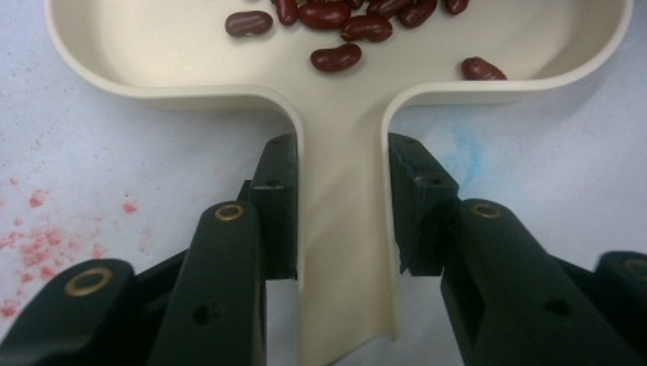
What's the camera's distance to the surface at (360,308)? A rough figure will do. 10 cm
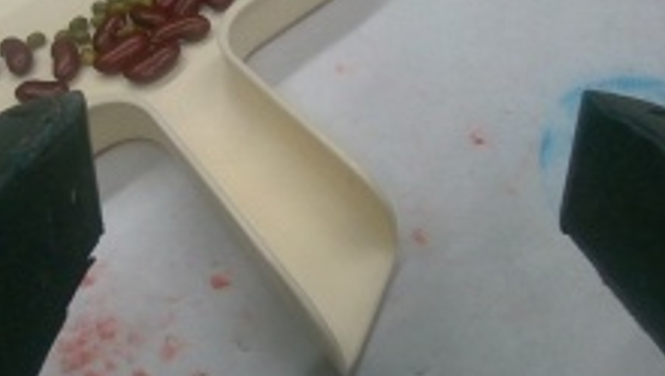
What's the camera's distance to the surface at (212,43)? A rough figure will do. 19 cm
